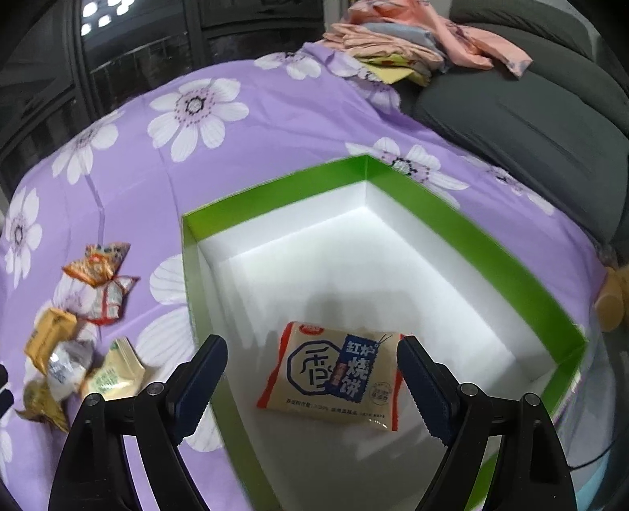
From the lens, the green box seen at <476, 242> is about sixteen centimetres away.
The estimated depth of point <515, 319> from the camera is fourteen centimetres.
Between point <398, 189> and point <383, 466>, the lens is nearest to point <383, 466>.
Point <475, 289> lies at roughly eighteen centimetres from the camera.
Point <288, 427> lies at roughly fourteen centimetres from the camera.
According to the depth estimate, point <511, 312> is fourteen centimetres from the camera.
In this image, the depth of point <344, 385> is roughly fourteen centimetres.
